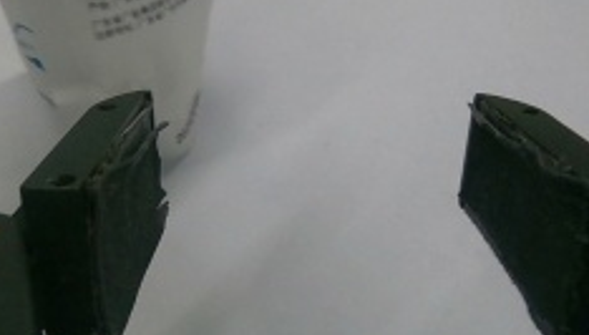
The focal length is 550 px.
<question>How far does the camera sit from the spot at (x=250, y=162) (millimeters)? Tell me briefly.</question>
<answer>The estimated depth of the spot at (x=250, y=162) from the camera is 174 millimetres.</answer>
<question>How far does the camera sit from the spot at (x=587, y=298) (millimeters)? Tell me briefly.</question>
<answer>The estimated depth of the spot at (x=587, y=298) from the camera is 79 millimetres.</answer>
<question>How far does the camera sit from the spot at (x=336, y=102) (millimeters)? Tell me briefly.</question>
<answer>The estimated depth of the spot at (x=336, y=102) from the camera is 193 millimetres.</answer>
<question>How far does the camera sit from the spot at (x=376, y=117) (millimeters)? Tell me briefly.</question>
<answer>The estimated depth of the spot at (x=376, y=117) from the camera is 191 millimetres.</answer>
